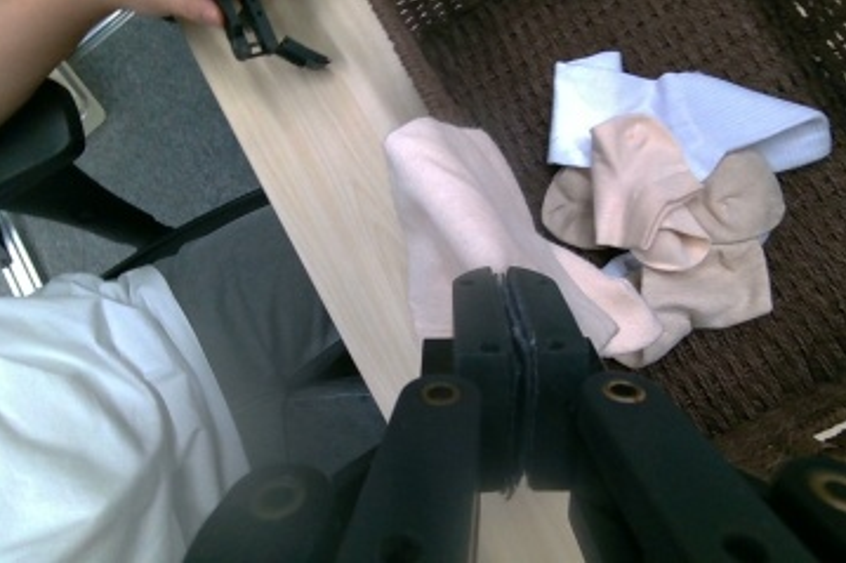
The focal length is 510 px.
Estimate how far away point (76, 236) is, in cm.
129.0
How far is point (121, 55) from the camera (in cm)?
129.4
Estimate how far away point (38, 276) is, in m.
1.285
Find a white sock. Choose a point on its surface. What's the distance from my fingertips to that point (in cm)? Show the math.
Where the fingertips would meet: pixel (494, 309), depth ~ 11.2 cm
White sock: pixel (689, 109), depth ~ 35.6 cm
Ahead = object depth - fingertip depth = 35.6 - 11.2 = 24.4 cm
Right of the fingertips ~ 15.6 cm
Down from the fingertips ~ -12.6 cm
Total distance = sqrt(ahead**2 + right**2 + down**2) = sqrt(24.4**2 + 15.6**2 + (-12.6)**2) = 31.6 cm
